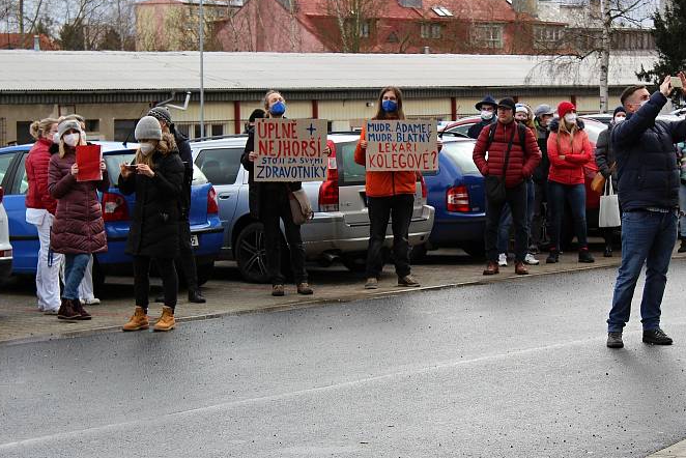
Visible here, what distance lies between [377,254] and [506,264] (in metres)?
2.48

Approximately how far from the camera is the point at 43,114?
1868 inches

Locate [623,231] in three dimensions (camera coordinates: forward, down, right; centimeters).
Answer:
(1065, 2, 208)

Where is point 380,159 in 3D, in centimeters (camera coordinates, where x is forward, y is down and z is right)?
(1468, -71, 39)

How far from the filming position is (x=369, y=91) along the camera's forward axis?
175 feet

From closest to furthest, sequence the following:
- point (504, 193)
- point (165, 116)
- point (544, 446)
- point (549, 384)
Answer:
point (544, 446) < point (549, 384) < point (165, 116) < point (504, 193)

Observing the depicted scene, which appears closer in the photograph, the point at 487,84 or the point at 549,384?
the point at 549,384

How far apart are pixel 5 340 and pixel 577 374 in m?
4.78

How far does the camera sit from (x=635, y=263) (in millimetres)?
10492

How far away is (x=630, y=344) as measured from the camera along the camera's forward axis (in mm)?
10640

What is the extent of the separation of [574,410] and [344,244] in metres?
7.42

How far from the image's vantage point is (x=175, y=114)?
4986cm

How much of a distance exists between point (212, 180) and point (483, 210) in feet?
10.7

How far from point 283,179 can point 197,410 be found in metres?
6.09

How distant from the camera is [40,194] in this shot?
1349cm

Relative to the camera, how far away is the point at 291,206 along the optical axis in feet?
47.5

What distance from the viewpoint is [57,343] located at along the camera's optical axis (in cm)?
1142

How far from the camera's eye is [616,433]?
771cm

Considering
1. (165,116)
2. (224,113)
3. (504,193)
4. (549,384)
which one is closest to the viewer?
(549,384)

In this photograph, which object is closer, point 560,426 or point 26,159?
point 560,426

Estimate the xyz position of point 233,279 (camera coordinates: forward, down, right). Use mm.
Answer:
(16349, 569, -1239)

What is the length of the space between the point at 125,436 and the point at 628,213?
4.45 metres

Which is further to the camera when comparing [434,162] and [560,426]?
[434,162]
